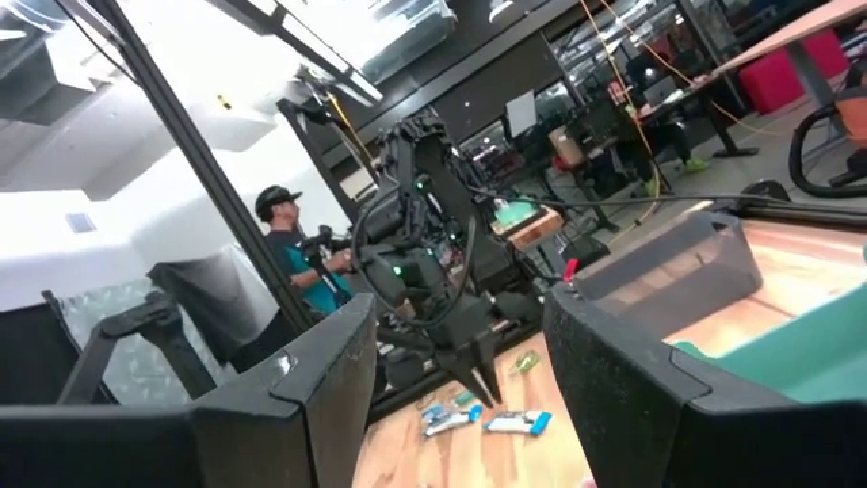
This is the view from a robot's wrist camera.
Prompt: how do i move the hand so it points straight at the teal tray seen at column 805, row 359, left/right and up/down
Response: 10.8 inches right and 5.9 inches down, roughly.

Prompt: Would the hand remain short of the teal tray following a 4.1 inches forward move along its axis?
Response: yes

